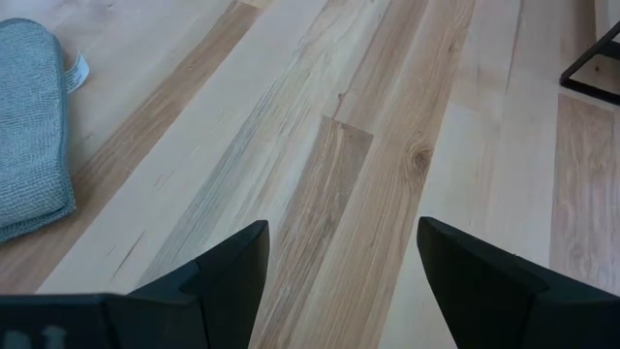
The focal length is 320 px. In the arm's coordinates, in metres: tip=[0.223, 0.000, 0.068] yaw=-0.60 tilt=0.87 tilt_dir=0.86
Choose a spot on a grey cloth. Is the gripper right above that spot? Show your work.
Grey cloth: pixel (37, 200)
Going straight down, the gripper lands at: (313, 279)
Gap right in the image ≈ -0.151 m
Gap up in the image ≈ 0.033 m
Image right, in the arm's axes = (cos(yaw), sin(yaw)) = (cos(-0.60), sin(-0.60)) = (0.825, -0.565)
Image up, in the arm's axes = (-sin(yaw), cos(yaw)) = (0.565, 0.825)
Move = gap right × image right + gap up × image up = -0.151 × (0.825, -0.565) + 0.033 × (0.565, 0.825) = (-0.106, 0.113) m
Target = tip + move = (0.223, 0.000) + (-0.106, 0.113) = (0.117, 0.113) m
Length of the move = √((-0.106)² + 0.113²) = 0.155 m
Lined up (within 0.02 m)? 0.155 ≥ 0.02, so no
